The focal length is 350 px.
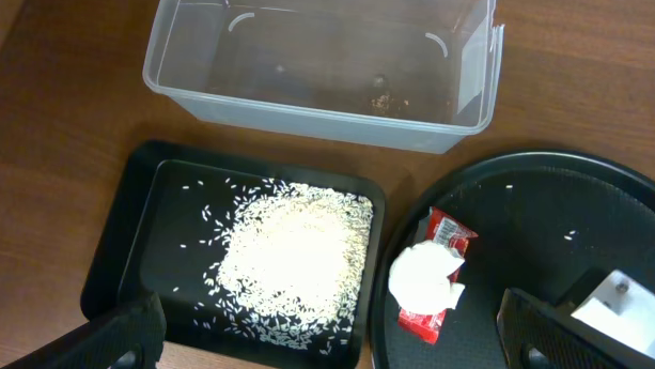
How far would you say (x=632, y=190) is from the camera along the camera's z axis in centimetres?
35.9

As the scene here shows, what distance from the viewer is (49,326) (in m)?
0.366

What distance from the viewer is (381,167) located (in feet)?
1.275

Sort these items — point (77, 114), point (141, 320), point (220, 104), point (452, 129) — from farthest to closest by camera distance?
1. point (77, 114)
2. point (220, 104)
3. point (452, 129)
4. point (141, 320)

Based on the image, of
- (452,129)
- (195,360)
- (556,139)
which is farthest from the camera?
(556,139)

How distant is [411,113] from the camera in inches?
15.74

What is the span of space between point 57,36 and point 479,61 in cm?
51.6

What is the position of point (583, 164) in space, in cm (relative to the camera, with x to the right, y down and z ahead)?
(27.4, -2.2, 36.2)

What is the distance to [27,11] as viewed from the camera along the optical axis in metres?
0.464

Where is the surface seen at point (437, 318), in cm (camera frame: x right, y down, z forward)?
(10.7, 13.0, 33.3)

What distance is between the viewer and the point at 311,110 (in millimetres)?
303

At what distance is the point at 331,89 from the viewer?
0.412 metres

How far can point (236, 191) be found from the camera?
38.8 cm

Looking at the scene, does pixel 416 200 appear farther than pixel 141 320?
Yes

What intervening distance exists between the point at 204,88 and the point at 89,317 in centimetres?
26.8

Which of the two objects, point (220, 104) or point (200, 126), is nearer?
point (220, 104)

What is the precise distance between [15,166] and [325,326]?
0.405 metres

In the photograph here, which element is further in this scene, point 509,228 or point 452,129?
point 509,228

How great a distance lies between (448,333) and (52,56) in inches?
22.63

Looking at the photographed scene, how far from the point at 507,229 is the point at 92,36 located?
1.822 feet

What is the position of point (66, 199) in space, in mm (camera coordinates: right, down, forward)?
(-297, 17, 398)

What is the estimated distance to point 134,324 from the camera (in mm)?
82

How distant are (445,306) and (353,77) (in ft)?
0.889
